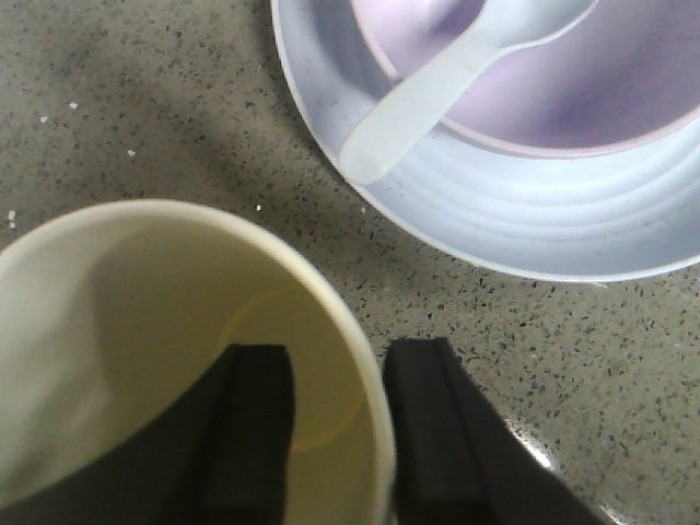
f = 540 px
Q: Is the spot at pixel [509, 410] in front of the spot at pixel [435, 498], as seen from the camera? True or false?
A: false
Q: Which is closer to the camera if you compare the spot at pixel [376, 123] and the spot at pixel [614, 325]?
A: the spot at pixel [376, 123]
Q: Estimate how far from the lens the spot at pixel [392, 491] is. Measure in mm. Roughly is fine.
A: about 83mm
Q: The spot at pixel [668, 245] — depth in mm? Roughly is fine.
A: about 196mm
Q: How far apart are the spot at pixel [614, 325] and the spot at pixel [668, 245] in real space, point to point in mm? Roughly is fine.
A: about 42mm
